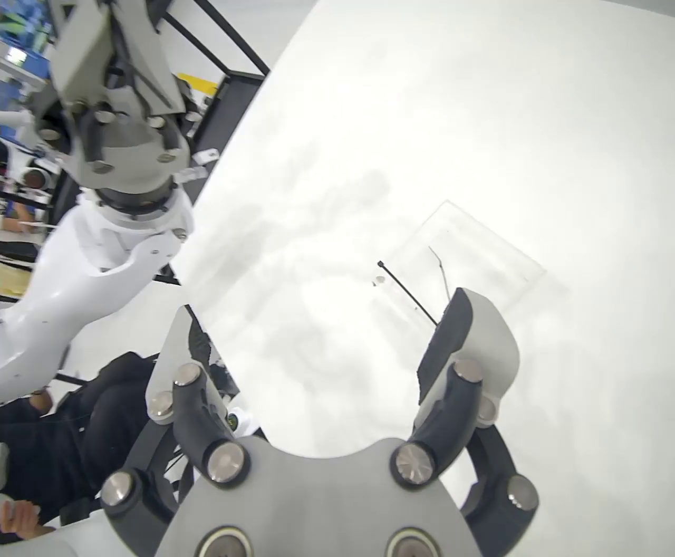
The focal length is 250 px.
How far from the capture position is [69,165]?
0.458 feet

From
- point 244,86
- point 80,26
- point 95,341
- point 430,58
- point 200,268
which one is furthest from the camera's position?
point 95,341

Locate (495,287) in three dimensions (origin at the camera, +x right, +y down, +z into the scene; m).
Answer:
(0.146, 0.011, 0.225)

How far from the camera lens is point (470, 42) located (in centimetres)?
27.9

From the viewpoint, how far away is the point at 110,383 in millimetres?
685

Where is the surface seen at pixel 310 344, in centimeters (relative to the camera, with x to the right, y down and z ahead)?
(-2.3, 8.3, 30.6)

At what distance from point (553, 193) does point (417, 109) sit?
176mm

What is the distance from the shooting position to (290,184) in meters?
0.37

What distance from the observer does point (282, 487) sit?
0.05 metres

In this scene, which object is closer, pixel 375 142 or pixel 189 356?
pixel 189 356

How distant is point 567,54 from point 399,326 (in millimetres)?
320

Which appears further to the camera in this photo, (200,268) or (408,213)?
(200,268)

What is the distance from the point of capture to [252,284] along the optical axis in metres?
0.37

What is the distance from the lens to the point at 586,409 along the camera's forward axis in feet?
0.58

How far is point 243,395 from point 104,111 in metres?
0.33

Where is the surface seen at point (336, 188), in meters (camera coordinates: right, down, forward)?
(0.008, -0.111, 0.335)

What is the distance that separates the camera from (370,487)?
5.2cm

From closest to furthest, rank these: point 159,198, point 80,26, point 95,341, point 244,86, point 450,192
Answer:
point 80,26, point 159,198, point 450,192, point 244,86, point 95,341

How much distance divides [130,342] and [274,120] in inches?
61.38

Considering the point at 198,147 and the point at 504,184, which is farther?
the point at 198,147

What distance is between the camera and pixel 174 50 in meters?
2.01

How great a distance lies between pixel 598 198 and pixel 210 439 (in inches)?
11.93

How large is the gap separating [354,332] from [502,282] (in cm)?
15.1
